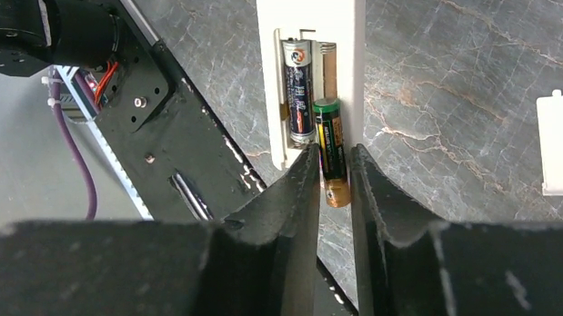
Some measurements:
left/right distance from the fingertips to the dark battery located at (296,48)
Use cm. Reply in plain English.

For the dark battery located at (296,48): 1.3 centimeters to the left.

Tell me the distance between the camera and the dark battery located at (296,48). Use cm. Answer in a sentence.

It's about 13.8 centimeters away.

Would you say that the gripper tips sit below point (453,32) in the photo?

Yes.

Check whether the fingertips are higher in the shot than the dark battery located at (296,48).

No.

